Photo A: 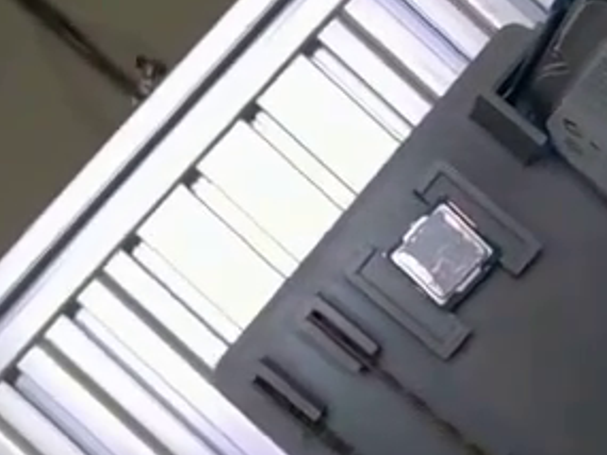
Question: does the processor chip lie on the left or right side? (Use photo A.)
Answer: right

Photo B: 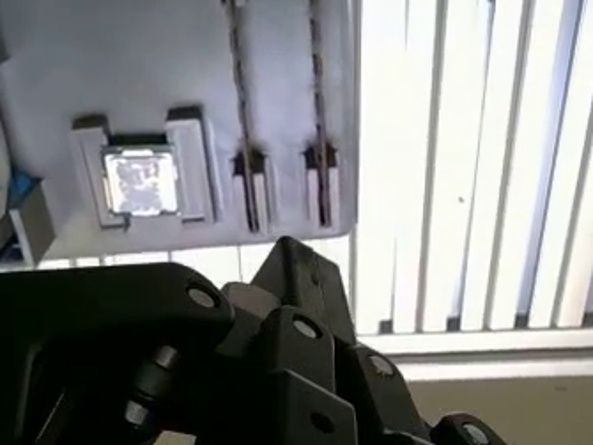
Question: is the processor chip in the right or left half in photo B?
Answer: left

